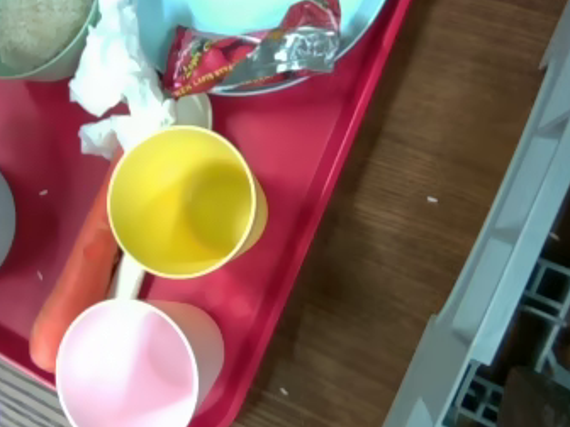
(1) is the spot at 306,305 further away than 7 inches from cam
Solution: yes
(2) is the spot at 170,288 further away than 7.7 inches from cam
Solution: yes
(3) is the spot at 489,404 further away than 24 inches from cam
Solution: no
